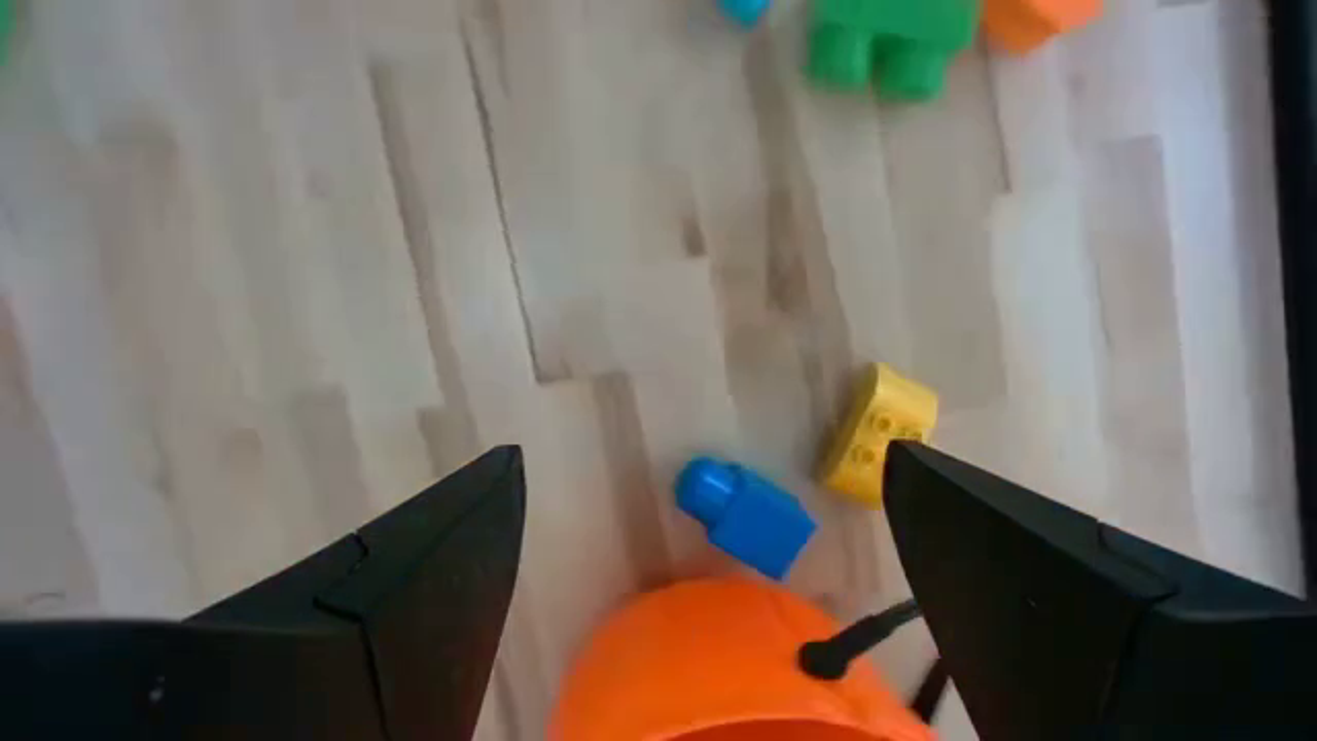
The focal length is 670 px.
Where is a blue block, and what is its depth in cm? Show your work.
Pixel: (756, 521)
Edges: (679, 475), (801, 548)
Size in the image = √((801 - 679)² + (548 - 475)²) = 142 px
Actual size ≈ 6.1 cm
Distance from the camera = focal length · actual size / size in the image = 670 · 6.1 / 142 = 28.8 cm
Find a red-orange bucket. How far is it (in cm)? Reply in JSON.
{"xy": [684, 676], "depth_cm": 21.9}
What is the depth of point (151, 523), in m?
0.309
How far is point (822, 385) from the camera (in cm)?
31.5
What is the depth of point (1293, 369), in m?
0.322
